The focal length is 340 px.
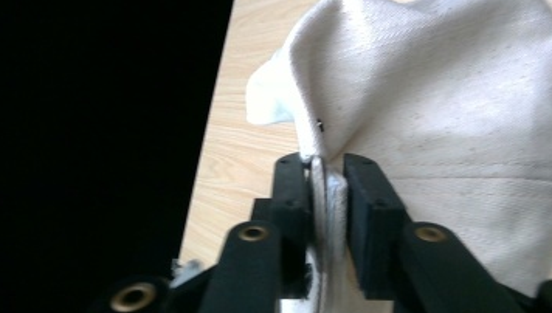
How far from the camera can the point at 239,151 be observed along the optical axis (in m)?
0.512

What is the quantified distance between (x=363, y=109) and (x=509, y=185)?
77 mm

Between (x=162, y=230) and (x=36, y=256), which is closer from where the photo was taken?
(x=36, y=256)

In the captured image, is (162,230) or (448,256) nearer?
(448,256)

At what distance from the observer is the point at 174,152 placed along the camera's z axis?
49.37 inches

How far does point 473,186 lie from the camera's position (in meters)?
0.153

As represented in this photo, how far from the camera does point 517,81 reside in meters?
0.145

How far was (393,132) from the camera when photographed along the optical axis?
160 millimetres

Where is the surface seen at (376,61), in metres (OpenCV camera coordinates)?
(0.040, -0.038, 0.134)

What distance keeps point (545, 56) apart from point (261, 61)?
40.6 centimetres

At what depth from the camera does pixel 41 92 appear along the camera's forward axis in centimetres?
95.2

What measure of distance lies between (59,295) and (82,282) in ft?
0.210

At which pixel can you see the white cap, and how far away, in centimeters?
[448,104], 15.7 centimeters

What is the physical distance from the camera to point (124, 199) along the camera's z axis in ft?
3.732

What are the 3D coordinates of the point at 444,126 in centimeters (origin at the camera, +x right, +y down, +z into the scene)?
(8.1, -1.5, 15.7)

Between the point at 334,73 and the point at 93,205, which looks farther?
the point at 93,205

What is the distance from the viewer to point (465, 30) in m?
0.145
